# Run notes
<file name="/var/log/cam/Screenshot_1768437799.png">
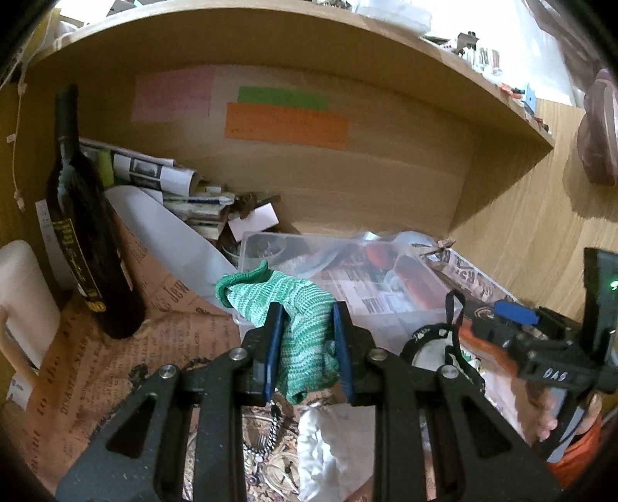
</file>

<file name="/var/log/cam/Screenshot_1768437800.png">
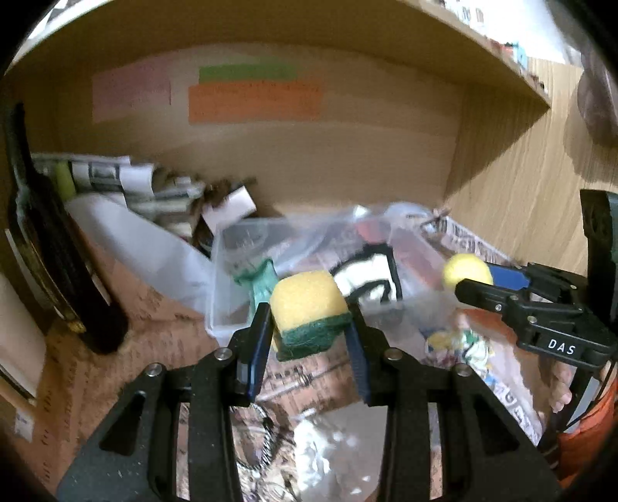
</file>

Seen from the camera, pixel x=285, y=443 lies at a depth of 0.146 m.
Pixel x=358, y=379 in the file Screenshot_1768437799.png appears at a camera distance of 0.068 m.
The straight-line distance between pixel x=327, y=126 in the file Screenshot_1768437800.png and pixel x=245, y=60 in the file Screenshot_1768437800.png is 0.170 m.
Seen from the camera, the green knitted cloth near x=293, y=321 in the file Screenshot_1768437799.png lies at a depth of 0.108 m.
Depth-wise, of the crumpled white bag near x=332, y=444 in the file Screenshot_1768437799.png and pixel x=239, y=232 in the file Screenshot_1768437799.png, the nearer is the crumpled white bag near x=332, y=444 in the file Screenshot_1768437799.png.
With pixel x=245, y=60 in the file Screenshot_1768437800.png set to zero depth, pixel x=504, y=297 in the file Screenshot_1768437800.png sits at -0.137 m.
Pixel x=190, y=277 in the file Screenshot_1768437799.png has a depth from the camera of 0.273 m.
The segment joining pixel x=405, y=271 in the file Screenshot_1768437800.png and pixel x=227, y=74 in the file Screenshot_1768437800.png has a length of 0.391 m.
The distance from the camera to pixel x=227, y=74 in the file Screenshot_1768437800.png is 0.262 m.
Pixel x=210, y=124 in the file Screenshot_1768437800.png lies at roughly 0.298 m from the camera.
